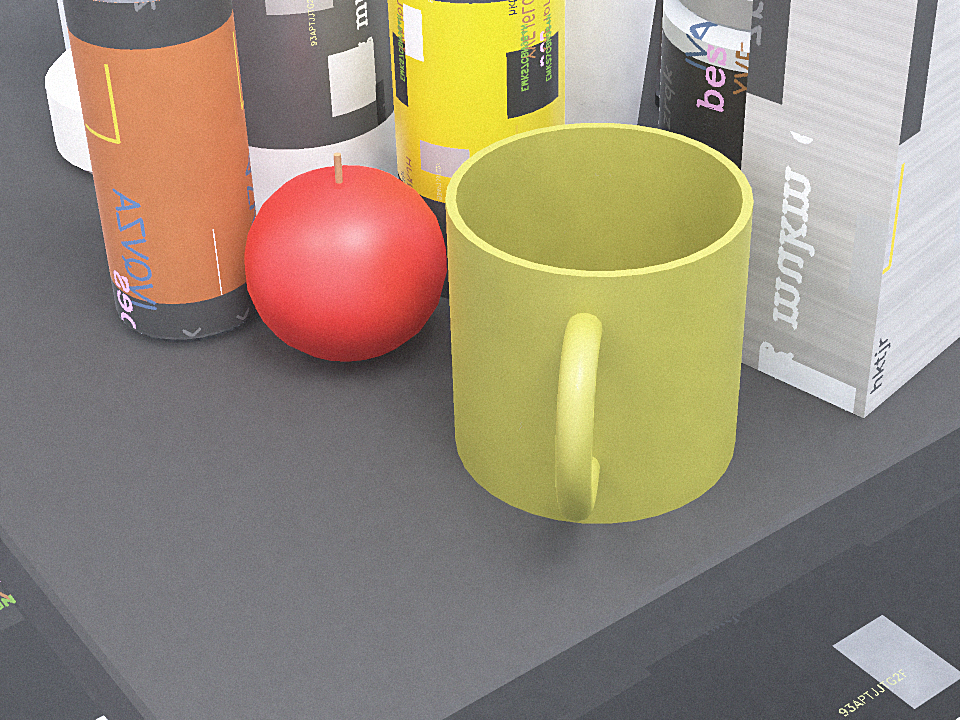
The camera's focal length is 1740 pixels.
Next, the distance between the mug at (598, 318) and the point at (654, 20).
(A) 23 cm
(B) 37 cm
B
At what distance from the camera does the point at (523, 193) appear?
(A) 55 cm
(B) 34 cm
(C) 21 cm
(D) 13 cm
A
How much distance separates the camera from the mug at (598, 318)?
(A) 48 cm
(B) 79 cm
A
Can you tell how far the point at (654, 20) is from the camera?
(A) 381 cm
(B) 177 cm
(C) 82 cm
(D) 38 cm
C
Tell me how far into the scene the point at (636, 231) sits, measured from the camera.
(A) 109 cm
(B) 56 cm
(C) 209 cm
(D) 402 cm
B
